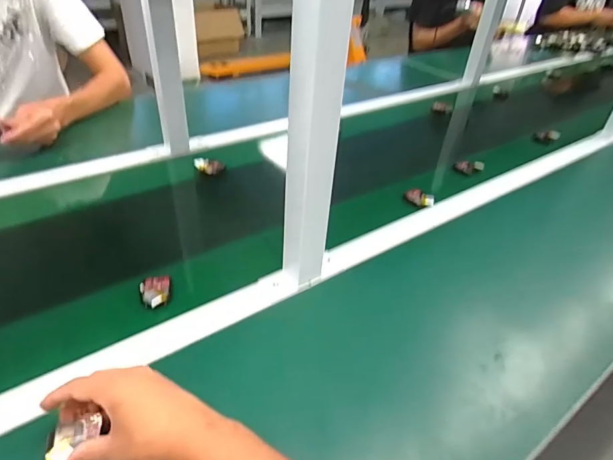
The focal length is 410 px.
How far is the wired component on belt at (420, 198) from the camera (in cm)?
74.2
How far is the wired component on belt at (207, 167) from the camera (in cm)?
77.7
